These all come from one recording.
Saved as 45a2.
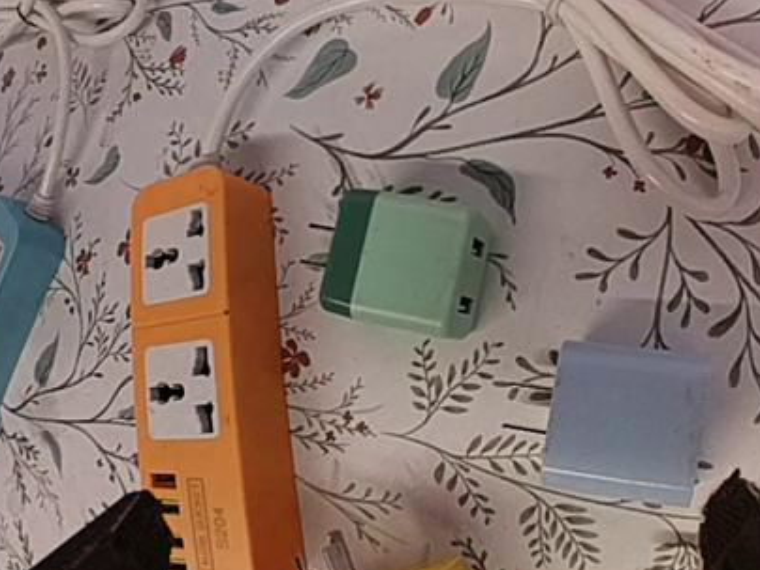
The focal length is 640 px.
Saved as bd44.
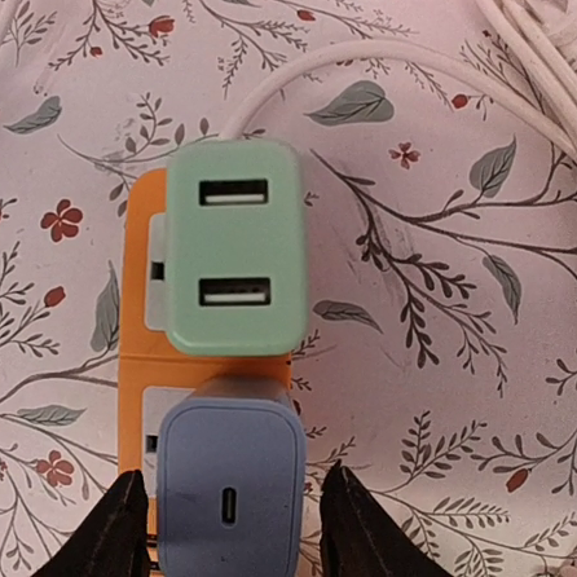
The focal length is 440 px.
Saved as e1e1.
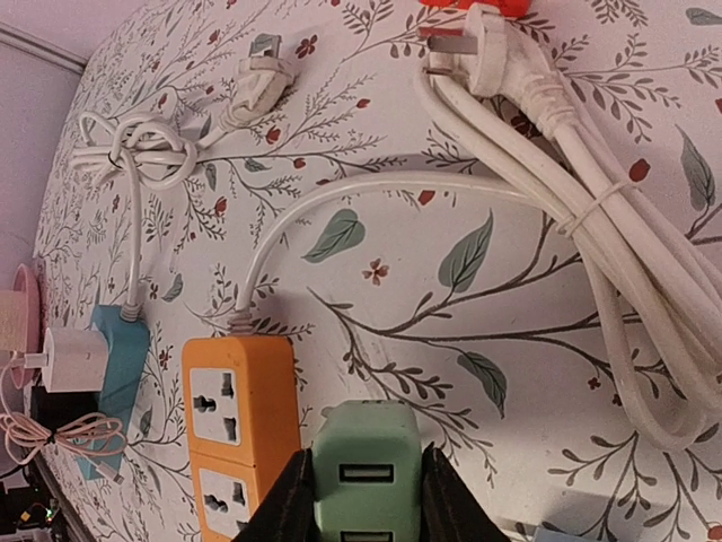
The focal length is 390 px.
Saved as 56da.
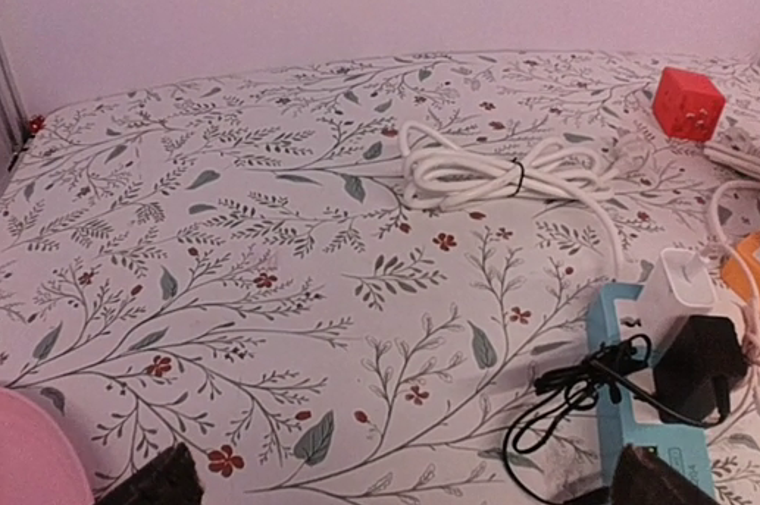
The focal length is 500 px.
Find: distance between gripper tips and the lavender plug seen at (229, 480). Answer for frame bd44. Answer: 2.4 cm
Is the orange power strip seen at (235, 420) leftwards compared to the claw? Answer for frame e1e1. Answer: yes
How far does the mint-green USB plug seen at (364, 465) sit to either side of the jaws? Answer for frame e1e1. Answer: 0.1 cm to the left
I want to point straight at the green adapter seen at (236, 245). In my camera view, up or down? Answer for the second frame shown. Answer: up
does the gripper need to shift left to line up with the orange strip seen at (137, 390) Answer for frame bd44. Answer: yes
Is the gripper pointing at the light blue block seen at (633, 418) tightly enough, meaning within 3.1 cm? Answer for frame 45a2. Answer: no
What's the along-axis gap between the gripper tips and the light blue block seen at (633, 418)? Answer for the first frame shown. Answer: 5.3 cm
